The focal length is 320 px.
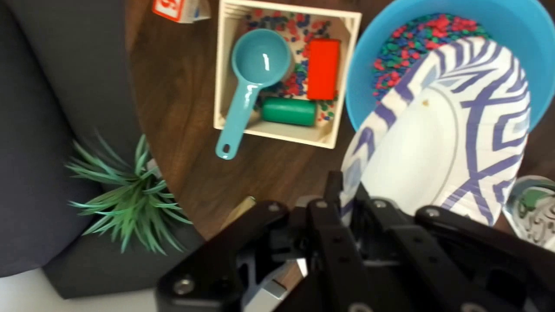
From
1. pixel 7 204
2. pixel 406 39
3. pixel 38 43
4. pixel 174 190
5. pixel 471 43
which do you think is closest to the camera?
pixel 471 43

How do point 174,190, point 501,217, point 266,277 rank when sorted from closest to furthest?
1. point 266,277
2. point 501,217
3. point 174,190

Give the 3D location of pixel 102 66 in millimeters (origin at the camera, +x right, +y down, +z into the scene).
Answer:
(-633, -323, 1135)

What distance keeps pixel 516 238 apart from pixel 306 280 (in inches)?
2.86

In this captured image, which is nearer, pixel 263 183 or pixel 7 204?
pixel 263 183

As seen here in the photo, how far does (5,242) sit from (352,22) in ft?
4.12

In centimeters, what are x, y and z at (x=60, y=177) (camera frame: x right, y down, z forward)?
(-76.8, 6.8, 111.2)

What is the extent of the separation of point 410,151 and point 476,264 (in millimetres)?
103

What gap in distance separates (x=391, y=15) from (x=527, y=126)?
0.529 feet

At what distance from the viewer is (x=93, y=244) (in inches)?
46.87

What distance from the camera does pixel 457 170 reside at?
0.20 metres

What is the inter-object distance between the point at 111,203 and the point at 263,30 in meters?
0.93

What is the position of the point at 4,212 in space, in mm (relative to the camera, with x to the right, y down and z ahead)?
(-850, 169, 981)

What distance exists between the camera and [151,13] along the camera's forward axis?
383mm

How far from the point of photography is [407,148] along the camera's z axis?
198mm

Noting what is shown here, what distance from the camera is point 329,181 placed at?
0.494ft

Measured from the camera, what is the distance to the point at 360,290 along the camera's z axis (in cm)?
7.4

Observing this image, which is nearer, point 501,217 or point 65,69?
point 501,217

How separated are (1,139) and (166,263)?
2.126 ft

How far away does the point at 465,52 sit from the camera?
0.15 meters

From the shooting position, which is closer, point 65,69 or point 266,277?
point 266,277

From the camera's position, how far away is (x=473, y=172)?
0.20 m

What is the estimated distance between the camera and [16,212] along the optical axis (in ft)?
3.33
